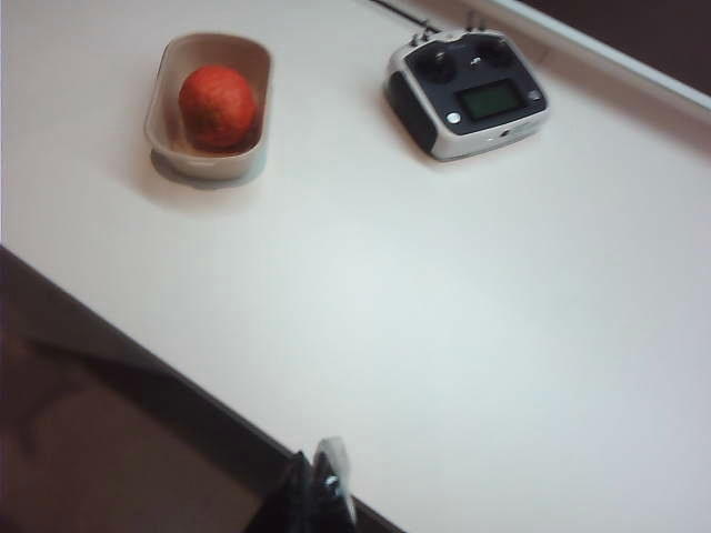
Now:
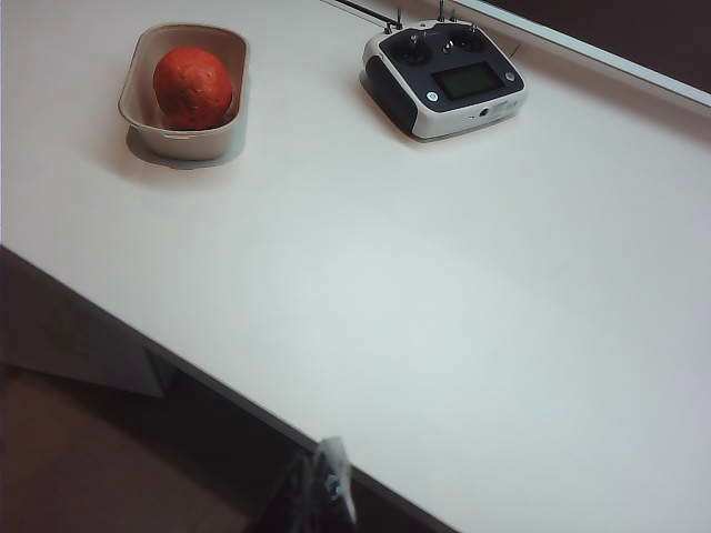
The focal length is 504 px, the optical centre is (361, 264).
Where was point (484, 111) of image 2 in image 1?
[505, 132]
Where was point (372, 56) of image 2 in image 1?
[396, 71]
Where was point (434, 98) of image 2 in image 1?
[456, 119]
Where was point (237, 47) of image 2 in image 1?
[262, 61]
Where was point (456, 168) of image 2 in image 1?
[473, 191]
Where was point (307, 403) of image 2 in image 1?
[318, 435]
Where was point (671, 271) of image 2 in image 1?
[680, 307]
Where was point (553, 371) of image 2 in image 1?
[554, 409]
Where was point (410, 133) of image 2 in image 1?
[429, 153]
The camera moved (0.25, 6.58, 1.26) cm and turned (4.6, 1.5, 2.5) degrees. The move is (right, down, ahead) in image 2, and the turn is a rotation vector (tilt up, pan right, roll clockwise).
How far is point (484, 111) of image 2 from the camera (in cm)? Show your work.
Same point in image 1: (505, 132)
Lens distortion: small
Corrected for the turn = (505, 132) rotated by (-4.6, -1.5, -2.5) degrees = (484, 170)
Disparity in y = 170 - 111 = 59 px
Pixels from centre = 170 - 264 = -94 px
Depth = (focal length × move down - pixels from centre × move ahead) / disparity = (504 × 6.58 - (-94) × 1.26) / 59 = (3316.32 - (-118.44)) / 59 = 3434.76 / 59 = 58.2 cm
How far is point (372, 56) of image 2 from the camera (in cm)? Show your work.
Same point in image 1: (396, 71)
Lens distortion: small
Corrected for the turn = (396, 71) rotated by (-4.6, -1.5, -2.5) degrees = (375, 115)
Disparity in y = 115 - 56 = 59 px
Pixels from centre = 115 - 264 = -149 px
Depth = (focal length × move down - pixels from centre × move ahead) / disparity = (504 × 6.58 - (-149) × 1.26) / 59 = (3316.32 - (-187.74)) / 59 = 3504.06 / 59 = 59.4 cm
